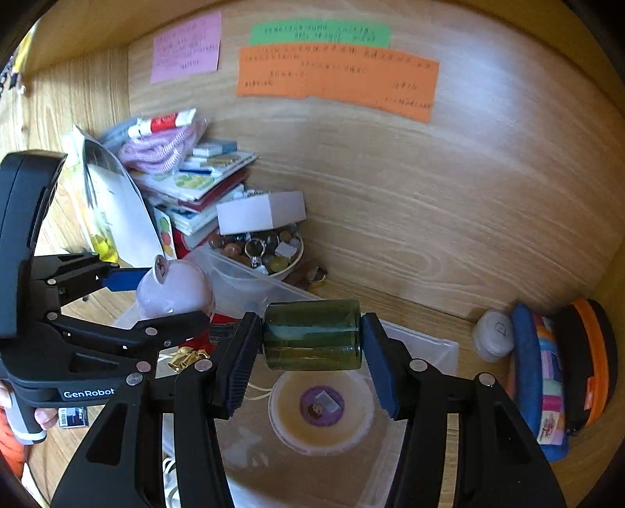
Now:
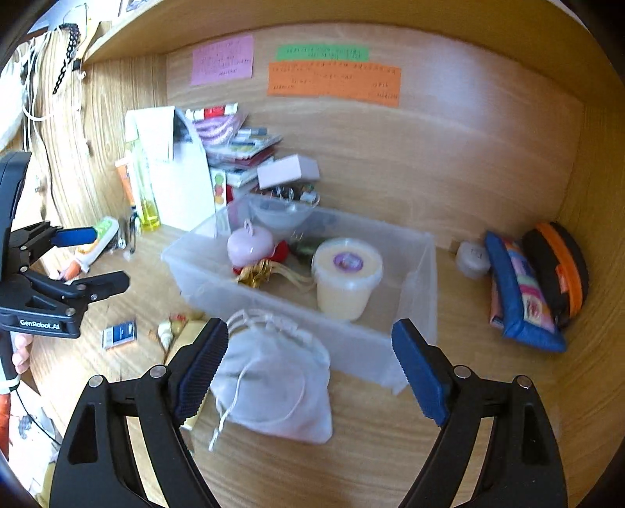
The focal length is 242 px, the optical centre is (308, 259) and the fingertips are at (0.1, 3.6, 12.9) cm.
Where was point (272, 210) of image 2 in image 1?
[232, 274]
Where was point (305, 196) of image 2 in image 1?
[282, 248]
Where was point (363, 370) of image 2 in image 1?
out of view
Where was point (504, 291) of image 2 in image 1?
[523, 392]
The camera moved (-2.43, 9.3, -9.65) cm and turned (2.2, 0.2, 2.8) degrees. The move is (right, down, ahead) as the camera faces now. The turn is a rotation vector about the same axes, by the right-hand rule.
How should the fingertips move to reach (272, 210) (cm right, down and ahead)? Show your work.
Match in image 1: (232, 274)
Lens distortion: small
Corrected for the turn = (232, 274) rotated by (-2.2, -0.2, -2.8) degrees = (232, 287)
Parallax in y = 287 - 210 = 77 px
Pixels from centre = 287 - 259 = 28 px
Depth = (focal length * move down - pixels from centre * move ahead) / parallax = (242 * 9.3 - 28 * (-9.65)) / 77 = (2250.6 - (-270.2)) / 77 = 2520.8 / 77 = 32.7 cm
Right of the camera: about -5.0 cm
Down from the camera: about -6.8 cm
From the fingertips = (right, down, depth) - fingertips = (-5.0, -6.8, 32.7) - (0.1, 3.6, 12.9) = (-5.1, -10.4, 19.8) cm
Between the fingers? no
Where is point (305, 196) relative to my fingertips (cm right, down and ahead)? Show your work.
Match in image 1: (282, 248)
Lens distortion: small
Corrected for the turn = (282, 248) rotated by (-2.2, -0.2, -2.8) degrees = (281, 259)
Parallax in y = 259 - 196 = 63 px
Pixels from centre = 259 - 259 = 0 px
Depth = (focal length * move down - pixels from centre * move ahead) / parallax = (242 * 9.3 - 0 * (-9.65)) / 63 = (2250.6 - 0) / 63 = 2250.6 / 63 = 35.7 cm
Right of the camera: about -0.5 cm
Down from the camera: about -9.5 cm
From the fingertips = (right, down, depth) - fingertips = (-0.5, -9.5, 35.7) - (0.1, 3.6, 12.9) = (-0.6, -13.1, 22.8) cm
Between the fingers? no
